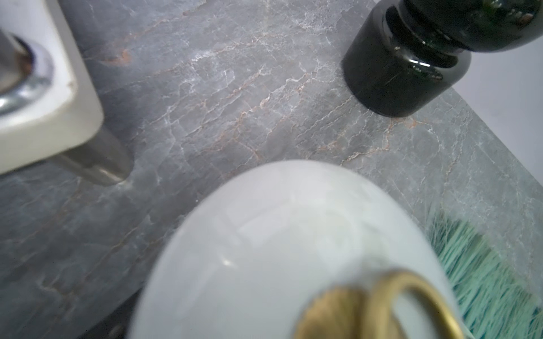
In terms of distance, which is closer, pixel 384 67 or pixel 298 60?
pixel 384 67

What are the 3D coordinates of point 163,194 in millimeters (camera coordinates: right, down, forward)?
(-66, 17, 114)

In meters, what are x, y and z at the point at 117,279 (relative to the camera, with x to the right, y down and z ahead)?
(-0.079, 0.054, 0.096)

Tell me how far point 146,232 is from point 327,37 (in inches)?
9.18

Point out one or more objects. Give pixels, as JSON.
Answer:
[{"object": "white tea canister", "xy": [279, 234]}]

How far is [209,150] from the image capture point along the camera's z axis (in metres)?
0.13

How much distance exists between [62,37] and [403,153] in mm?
221

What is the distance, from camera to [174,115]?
13.4 cm

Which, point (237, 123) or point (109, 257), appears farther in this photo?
point (237, 123)

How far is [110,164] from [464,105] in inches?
13.21

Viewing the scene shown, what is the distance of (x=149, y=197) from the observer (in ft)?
0.37

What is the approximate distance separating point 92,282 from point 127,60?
0.453ft

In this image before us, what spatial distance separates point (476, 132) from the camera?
20.6cm

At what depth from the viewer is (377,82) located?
0.16 metres

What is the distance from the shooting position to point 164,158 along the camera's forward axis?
122 mm

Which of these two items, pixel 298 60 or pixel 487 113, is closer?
pixel 298 60

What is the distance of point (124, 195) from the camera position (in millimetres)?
110

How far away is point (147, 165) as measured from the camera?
0.12 metres
